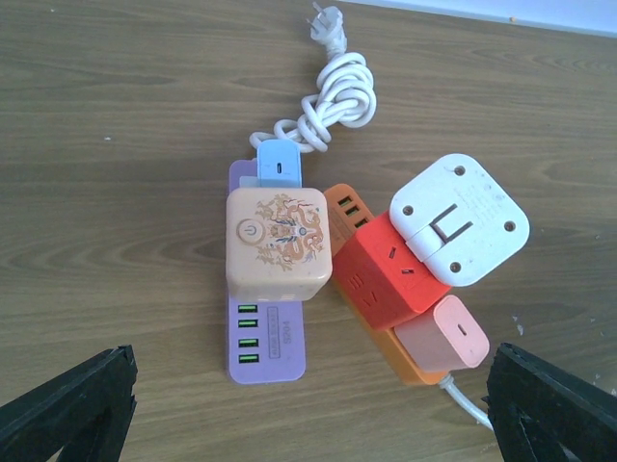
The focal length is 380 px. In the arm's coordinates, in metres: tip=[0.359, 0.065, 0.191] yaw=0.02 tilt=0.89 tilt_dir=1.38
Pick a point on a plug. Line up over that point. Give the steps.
Plug: at (326, 26)
Where the gripper would land: (244, 390)
Offset right in the image: about 0.054 m
Offset up in the image: about 0.312 m
Image right, in the arm's axes = (cos(yaw), sin(yaw)) = (cos(0.02), sin(0.02)) = (1.000, 0.020)
Image up, in the arm's axes = (-sin(yaw), cos(yaw)) = (-0.020, 1.000)
Move = offset right * image right + offset up * image up = 0.054 * (1.000, 0.020) + 0.312 * (-0.020, 1.000) = (0.048, 0.313) m
Goal = tip + move = (0.359, 0.065) + (0.048, 0.313) = (0.407, 0.378) m
Length of the move = sqrt(0.048^2 + 0.313^2) = 0.317 m
Lined up before moving (within 0.02 m)? 0.317 >= 0.02, so no
